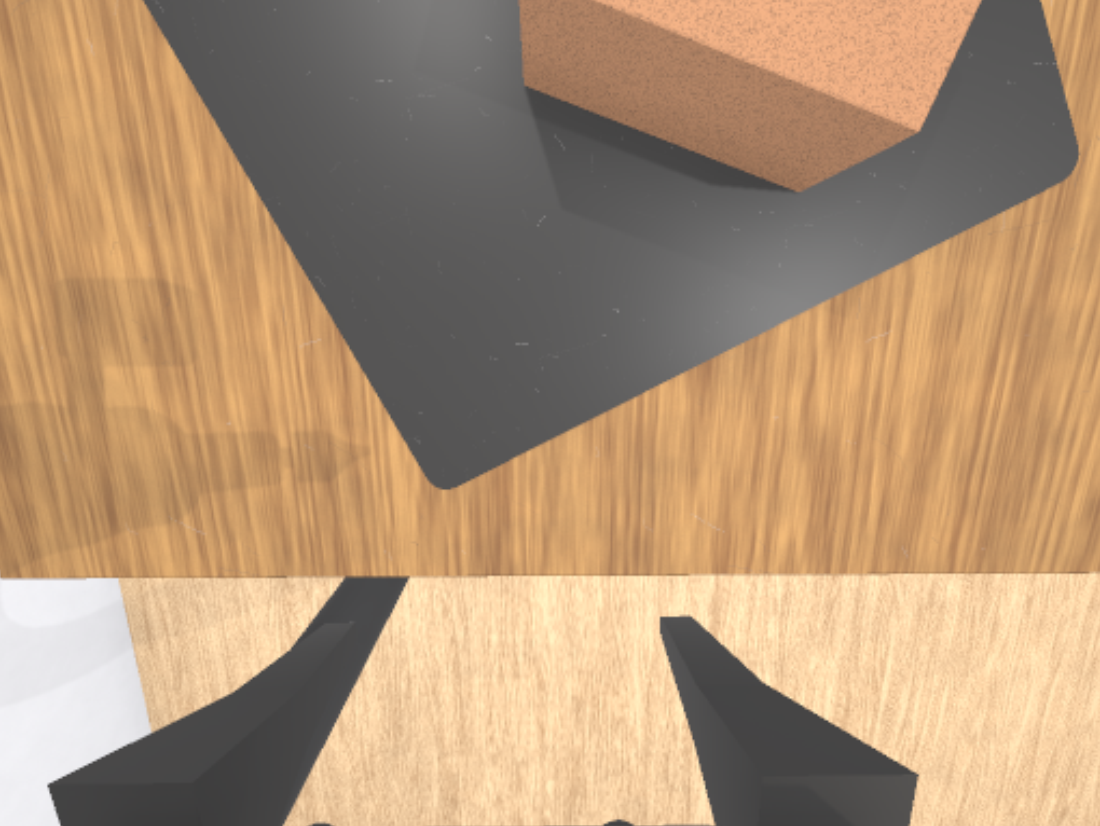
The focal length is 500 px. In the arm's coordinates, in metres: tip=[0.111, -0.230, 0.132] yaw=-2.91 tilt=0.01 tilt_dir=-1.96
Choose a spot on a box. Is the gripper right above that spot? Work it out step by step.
Box: at (755, 31)
Where the gripper would land: (527, 433)
Gap right in the image ≈ 0.094 m
Gap up in the image ≈ 0.172 m
Image right, in the arm's axes = (cos(yaw), sin(yaw)) = (cos(-2.91), sin(-2.91)) = (-0.973, -0.230)
Image up, in the arm's axes = (-sin(yaw), cos(yaw)) = (0.230, -0.973)
Move = gap right × image right + gap up × image up = 0.094 × (-0.973, -0.230) + 0.172 × (0.230, -0.973) = (-0.052, -0.189) m
New position = tip + move = (0.111, -0.230) + (-0.052, -0.189) = (0.059, -0.419) m
Length of the move = √((-0.052)² + (-0.189)²) = 0.196 m
Lined up (within 0.02 m)? 0.196 ≥ 0.02, so no
